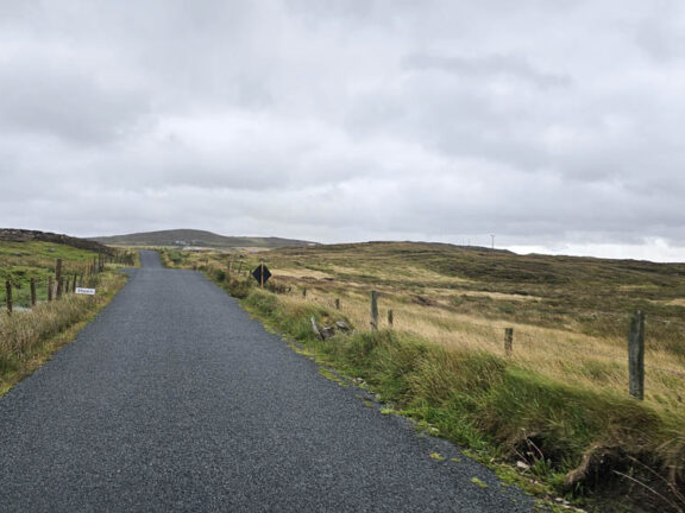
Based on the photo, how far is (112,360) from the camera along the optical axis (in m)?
9.53

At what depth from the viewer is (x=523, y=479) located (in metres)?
4.82

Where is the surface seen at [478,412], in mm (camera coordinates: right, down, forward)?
(1919, 2240, 6382)

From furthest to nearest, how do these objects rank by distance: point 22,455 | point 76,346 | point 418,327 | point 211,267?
1. point 211,267
2. point 418,327
3. point 76,346
4. point 22,455

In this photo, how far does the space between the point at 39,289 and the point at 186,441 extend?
99.1ft

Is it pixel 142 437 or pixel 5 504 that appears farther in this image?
pixel 142 437

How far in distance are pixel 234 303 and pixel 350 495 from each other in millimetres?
18562

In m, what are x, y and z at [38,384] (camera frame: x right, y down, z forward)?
(-5.57, 2.35, 7.48)

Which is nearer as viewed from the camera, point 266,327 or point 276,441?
point 276,441

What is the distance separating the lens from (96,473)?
440 centimetres

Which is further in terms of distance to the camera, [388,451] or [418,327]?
[418,327]

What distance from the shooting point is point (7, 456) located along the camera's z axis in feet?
15.3

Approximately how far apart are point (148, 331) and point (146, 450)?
29.9 feet

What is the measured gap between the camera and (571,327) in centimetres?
2473

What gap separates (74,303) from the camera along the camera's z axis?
15.4 m

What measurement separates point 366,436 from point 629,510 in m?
2.84

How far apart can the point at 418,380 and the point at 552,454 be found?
2693 mm

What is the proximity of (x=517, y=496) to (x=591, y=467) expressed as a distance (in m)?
0.85

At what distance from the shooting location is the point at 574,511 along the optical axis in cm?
423

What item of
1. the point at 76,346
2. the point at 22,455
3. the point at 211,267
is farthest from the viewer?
the point at 211,267

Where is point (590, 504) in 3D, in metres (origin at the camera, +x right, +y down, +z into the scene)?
(2.35, 2.38, 4.36)

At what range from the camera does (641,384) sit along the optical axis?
5879 mm

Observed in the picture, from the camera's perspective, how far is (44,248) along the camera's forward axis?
67101 mm
